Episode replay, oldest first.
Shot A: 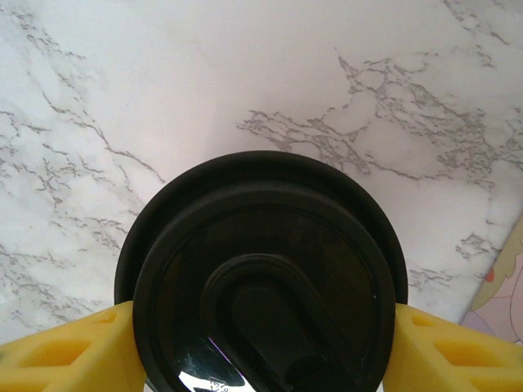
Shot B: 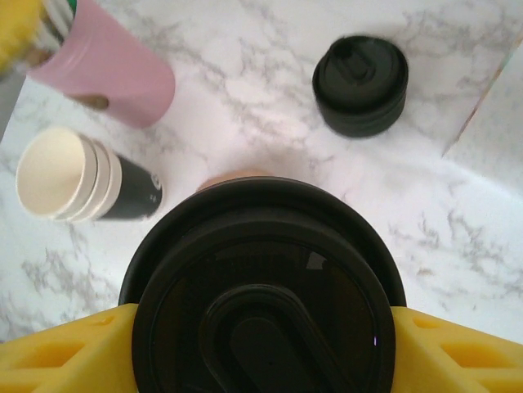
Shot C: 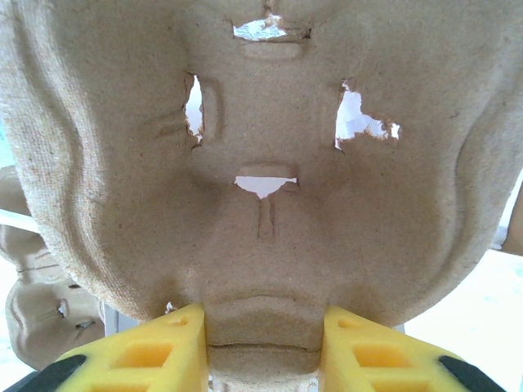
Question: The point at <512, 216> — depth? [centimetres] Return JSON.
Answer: {"value_cm": 38.4}

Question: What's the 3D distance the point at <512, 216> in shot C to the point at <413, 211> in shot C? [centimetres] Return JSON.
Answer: {"value_cm": 40.0}

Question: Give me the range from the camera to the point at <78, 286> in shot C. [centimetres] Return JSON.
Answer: {"value_cm": 36.2}

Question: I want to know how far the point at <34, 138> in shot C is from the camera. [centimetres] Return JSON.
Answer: {"value_cm": 6.4}

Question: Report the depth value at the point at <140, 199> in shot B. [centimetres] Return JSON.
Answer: {"value_cm": 36.9}

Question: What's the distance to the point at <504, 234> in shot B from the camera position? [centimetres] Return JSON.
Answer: {"value_cm": 28.8}

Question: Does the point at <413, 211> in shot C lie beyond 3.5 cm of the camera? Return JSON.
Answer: {"value": true}

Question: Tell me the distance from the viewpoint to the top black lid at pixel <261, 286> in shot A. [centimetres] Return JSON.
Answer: {"value_cm": 7.9}

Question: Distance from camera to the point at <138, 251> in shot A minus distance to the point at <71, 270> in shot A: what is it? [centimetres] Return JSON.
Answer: {"value_cm": -8.5}

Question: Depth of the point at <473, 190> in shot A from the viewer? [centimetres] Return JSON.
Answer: {"value_cm": 14.5}

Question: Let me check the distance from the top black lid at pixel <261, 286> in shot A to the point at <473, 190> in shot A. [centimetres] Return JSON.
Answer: {"value_cm": 12.0}

